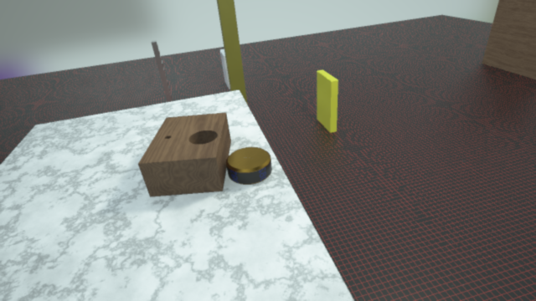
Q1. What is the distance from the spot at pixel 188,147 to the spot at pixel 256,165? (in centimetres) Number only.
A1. 12.5

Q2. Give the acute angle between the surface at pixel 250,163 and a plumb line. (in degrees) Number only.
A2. 90

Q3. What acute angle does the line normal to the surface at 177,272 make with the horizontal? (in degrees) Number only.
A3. 90

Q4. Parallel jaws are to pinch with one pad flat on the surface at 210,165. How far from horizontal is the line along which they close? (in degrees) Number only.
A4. 0

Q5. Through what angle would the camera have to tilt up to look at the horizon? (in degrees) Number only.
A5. 31

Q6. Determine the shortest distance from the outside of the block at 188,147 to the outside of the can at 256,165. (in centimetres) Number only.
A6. 0.5

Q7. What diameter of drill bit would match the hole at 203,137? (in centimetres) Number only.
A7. 5.4

